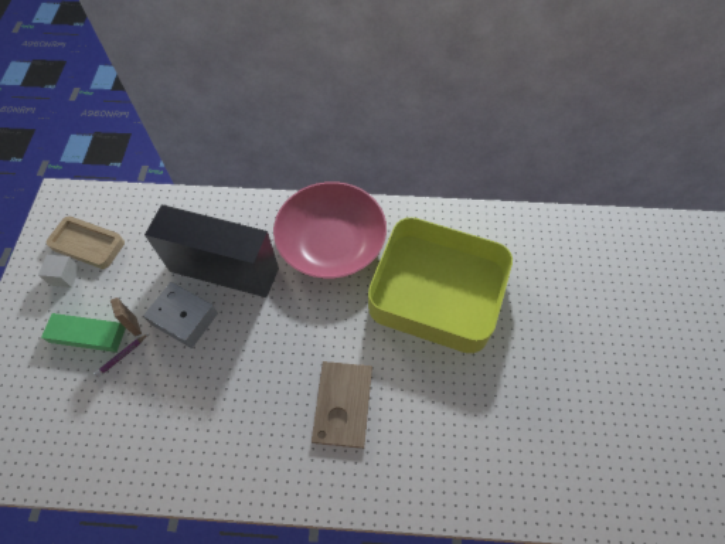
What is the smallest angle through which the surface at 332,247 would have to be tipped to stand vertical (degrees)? 90
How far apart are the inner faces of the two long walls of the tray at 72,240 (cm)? 4.2
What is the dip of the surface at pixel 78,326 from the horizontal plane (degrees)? 0
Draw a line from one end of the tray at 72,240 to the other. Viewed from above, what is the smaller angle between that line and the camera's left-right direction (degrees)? 21
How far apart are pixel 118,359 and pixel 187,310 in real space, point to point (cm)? 11.8
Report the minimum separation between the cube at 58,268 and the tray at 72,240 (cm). 1.0
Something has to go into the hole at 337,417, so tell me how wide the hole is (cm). 2.7
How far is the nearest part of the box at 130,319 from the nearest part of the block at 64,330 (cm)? 0.9
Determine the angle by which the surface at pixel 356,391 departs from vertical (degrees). 90
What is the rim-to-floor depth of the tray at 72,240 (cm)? 0.8
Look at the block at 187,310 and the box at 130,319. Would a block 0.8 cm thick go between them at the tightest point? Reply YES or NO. YES
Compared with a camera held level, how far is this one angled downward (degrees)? 62
